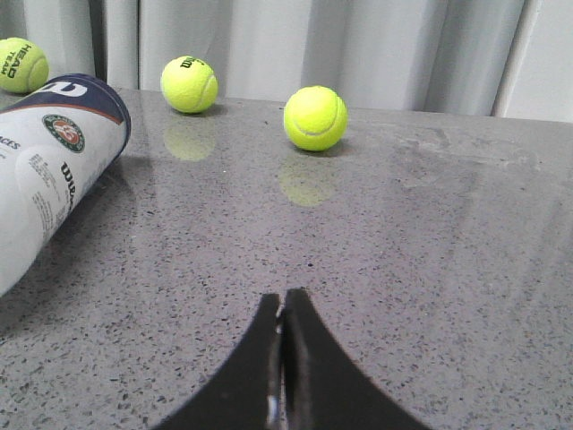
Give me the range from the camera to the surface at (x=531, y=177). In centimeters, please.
Around 46.0 centimeters
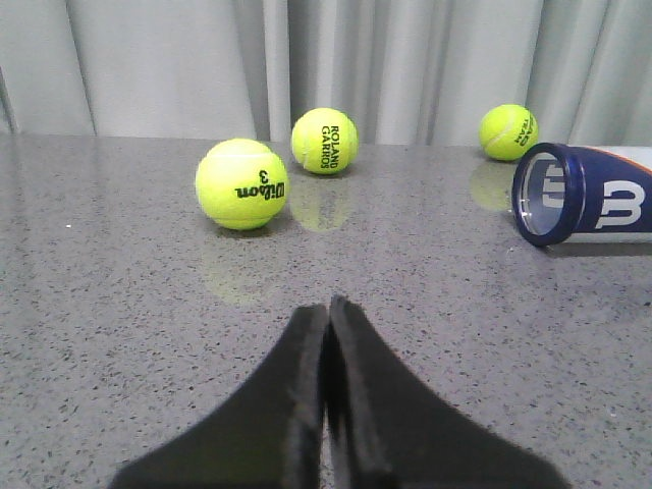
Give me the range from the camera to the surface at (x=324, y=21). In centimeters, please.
Around 58.8 centimeters
